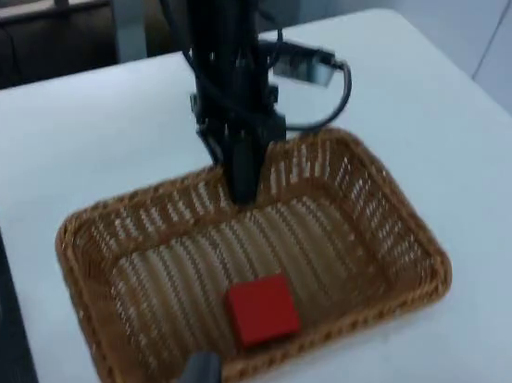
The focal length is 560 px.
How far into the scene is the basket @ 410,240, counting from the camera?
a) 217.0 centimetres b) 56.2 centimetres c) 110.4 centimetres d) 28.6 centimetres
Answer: b
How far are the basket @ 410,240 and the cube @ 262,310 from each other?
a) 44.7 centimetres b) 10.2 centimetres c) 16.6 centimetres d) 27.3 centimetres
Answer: c
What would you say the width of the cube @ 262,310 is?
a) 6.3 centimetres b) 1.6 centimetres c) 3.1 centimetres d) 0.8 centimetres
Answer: a
